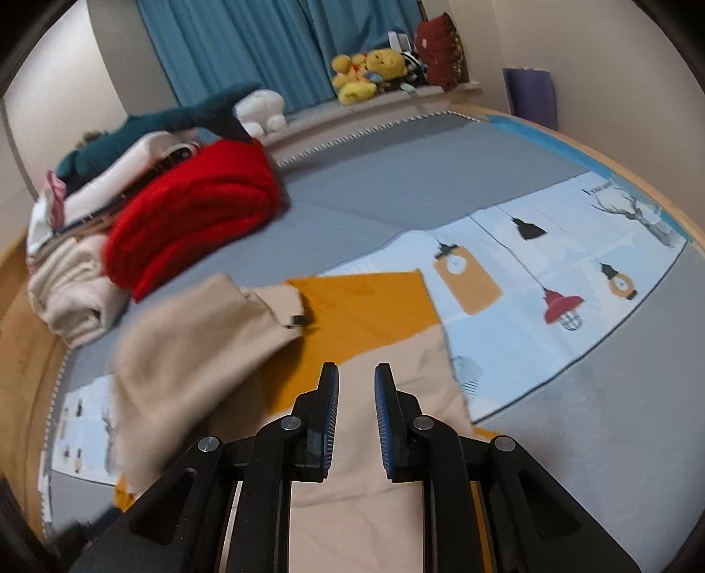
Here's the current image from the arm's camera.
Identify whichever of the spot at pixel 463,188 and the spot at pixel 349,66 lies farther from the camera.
The spot at pixel 349,66.
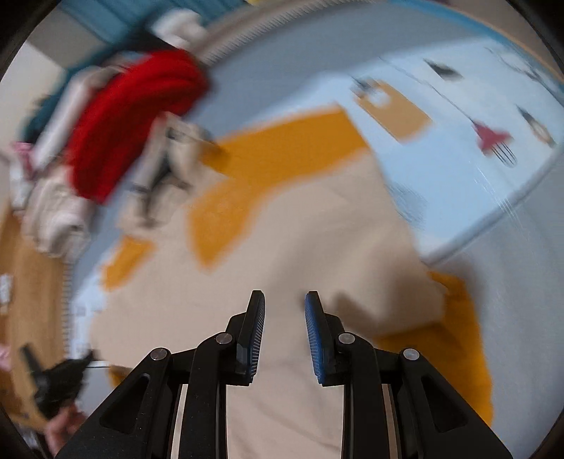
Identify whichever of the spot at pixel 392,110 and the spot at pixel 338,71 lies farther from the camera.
The spot at pixel 338,71.
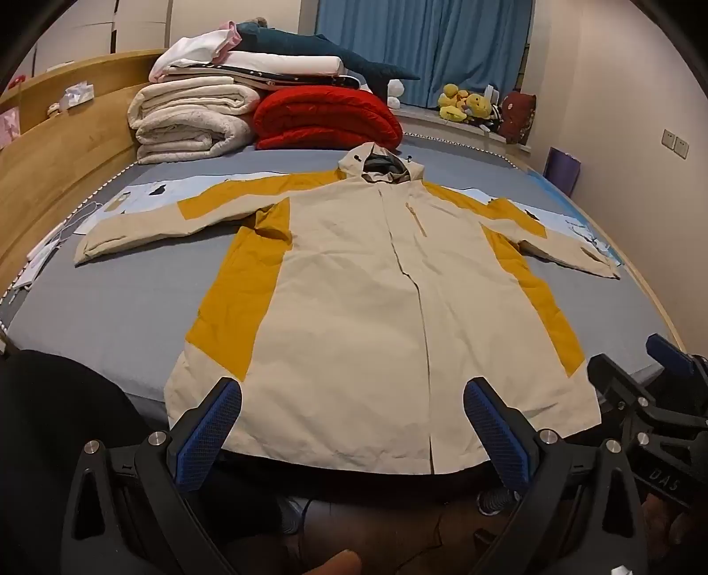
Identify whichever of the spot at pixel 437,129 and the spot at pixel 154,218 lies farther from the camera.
The spot at pixel 437,129.
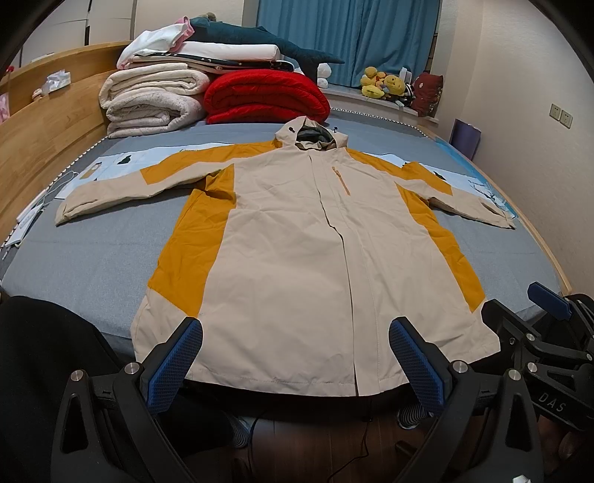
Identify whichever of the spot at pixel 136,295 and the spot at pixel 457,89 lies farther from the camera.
The spot at pixel 457,89.
